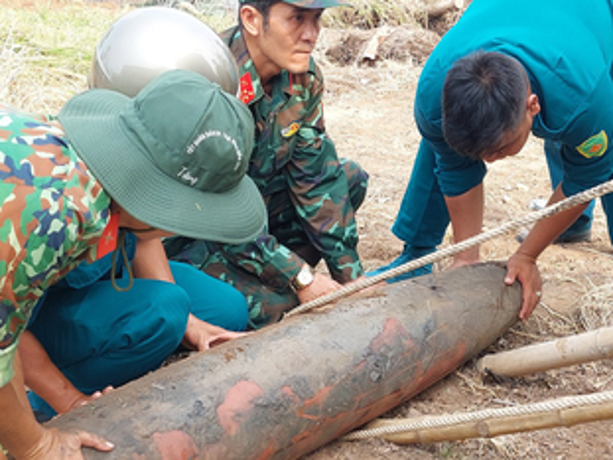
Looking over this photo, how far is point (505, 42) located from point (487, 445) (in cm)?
129

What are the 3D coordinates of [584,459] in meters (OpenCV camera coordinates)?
(0.91, 0.75, 2.93)

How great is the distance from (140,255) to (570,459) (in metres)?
1.54

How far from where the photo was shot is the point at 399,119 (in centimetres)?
671

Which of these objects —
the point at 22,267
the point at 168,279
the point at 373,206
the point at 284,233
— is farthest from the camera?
the point at 373,206

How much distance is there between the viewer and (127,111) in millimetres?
1946

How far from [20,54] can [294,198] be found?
3226 millimetres

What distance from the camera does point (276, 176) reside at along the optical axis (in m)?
3.85

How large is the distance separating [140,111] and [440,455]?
1.58 meters

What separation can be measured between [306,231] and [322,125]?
46 cm

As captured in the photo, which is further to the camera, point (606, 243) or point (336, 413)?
point (606, 243)

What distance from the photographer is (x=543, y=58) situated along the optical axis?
2817mm

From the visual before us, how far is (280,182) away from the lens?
388 cm

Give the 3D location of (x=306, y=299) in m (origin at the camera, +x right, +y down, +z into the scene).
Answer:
(0.00, 0.27, 3.55)

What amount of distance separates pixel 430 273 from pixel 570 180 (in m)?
0.63

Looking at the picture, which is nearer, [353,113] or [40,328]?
[40,328]

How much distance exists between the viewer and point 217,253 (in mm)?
3706

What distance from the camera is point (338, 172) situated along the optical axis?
386 centimetres

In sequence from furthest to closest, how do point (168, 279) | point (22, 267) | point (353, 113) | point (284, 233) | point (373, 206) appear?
point (353, 113) > point (373, 206) > point (284, 233) > point (168, 279) > point (22, 267)

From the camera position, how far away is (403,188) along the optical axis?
213 inches

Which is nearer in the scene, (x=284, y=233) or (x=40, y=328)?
(x=40, y=328)

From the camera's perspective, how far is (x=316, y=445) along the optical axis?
9.05 feet

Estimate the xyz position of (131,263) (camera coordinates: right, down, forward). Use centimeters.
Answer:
(-56, 11, 298)
